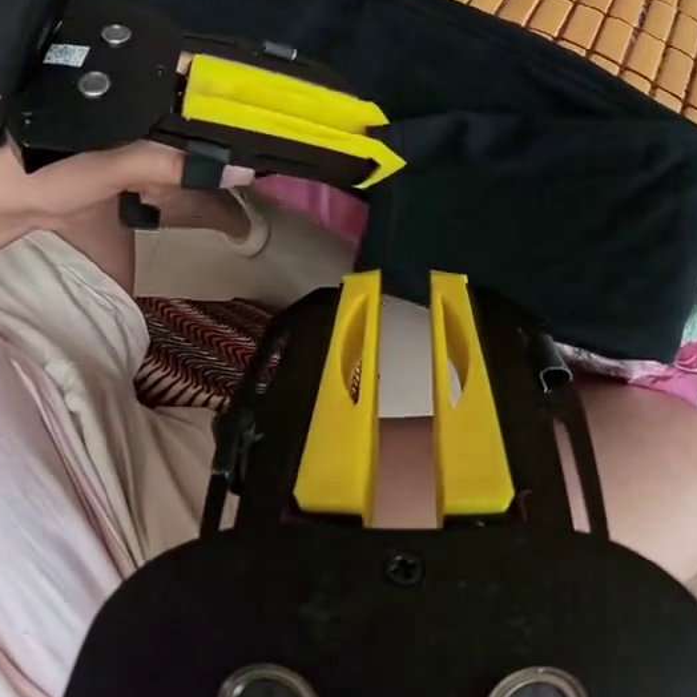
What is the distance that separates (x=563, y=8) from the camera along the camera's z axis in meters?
0.146

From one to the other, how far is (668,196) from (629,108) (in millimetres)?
57

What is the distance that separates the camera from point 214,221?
28.61 inches

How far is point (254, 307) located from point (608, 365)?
0.620 metres

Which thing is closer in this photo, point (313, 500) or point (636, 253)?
point (313, 500)

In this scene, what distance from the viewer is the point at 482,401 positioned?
0.076 meters

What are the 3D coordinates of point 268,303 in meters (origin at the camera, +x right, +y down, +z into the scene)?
(-0.191, -0.100, 0.869)

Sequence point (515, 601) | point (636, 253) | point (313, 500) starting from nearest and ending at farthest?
point (515, 601), point (313, 500), point (636, 253)

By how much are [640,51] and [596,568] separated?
0.275 metres

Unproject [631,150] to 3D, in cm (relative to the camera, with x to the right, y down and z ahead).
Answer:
(14.9, -10.0, 14.0)

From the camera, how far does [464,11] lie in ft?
0.536

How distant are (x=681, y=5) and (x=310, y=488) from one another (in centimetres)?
34.5

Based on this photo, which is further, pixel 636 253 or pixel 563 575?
pixel 636 253

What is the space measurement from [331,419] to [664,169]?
0.209m

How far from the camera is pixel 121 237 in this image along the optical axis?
1.087 feet

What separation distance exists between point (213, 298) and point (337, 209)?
0.792 metres

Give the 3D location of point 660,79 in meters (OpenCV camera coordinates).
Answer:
(0.189, -0.158, 0.133)

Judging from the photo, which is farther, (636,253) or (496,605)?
(636,253)

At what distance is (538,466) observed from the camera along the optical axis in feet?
0.210

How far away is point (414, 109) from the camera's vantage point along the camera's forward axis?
0.194 m

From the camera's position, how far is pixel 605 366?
196mm

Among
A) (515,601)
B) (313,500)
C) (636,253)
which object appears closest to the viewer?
(515,601)

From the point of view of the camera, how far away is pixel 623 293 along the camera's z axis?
16.4cm
